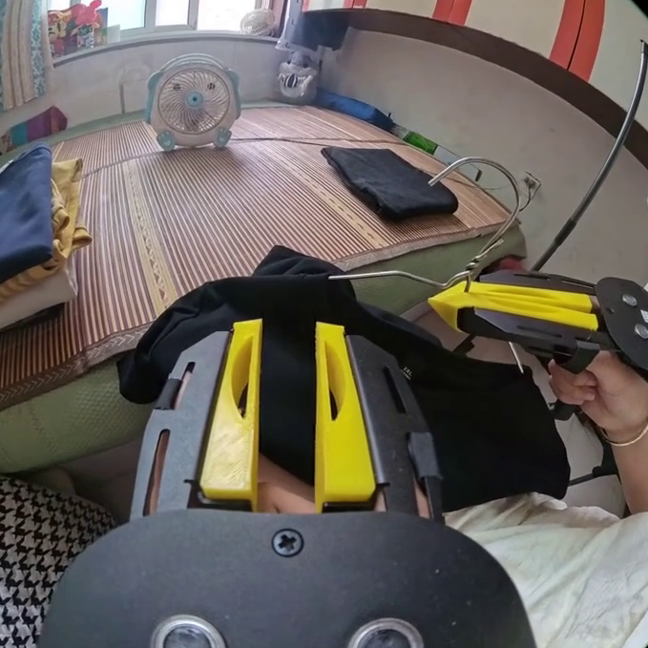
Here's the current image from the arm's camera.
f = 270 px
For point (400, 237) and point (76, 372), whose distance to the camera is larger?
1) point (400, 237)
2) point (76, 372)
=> 1)
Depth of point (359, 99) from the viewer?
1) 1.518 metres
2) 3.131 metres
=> 1)
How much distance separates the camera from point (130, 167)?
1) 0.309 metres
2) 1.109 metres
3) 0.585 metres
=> 3)
